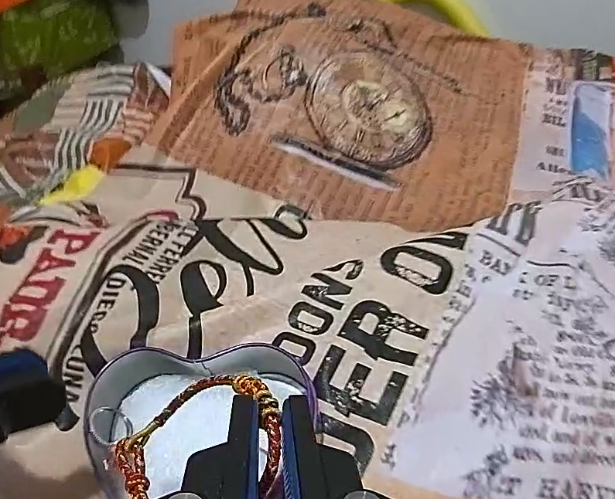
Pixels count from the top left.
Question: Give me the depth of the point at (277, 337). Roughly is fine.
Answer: Estimated at 0.24 m.

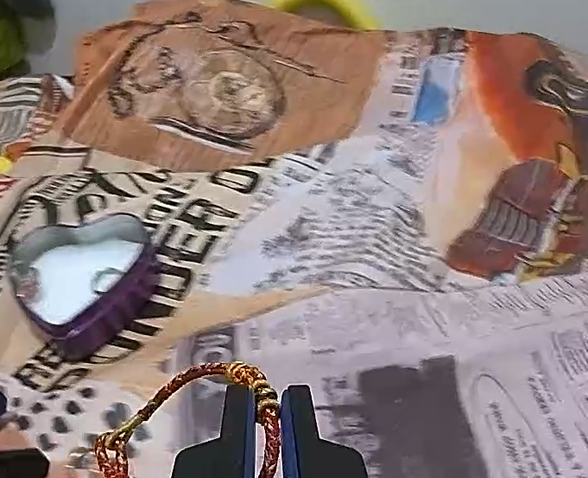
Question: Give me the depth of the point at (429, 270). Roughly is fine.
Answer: Estimated at 0.33 m.

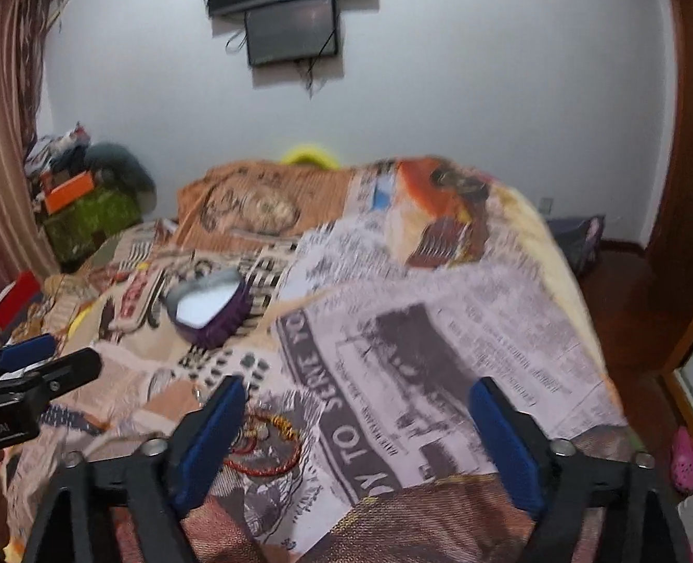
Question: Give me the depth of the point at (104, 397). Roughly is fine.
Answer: Estimated at 0.24 m.

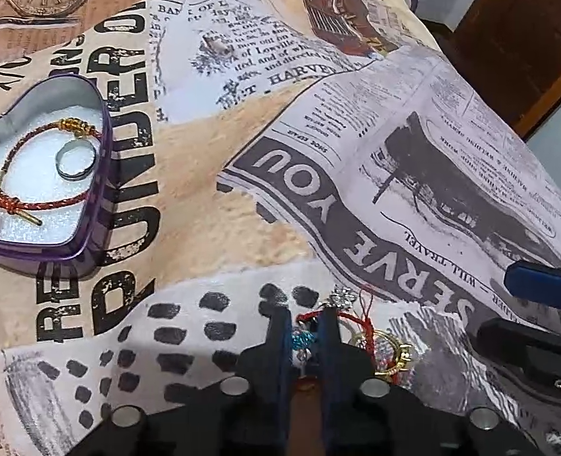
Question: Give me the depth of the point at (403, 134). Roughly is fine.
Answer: Estimated at 0.21 m.

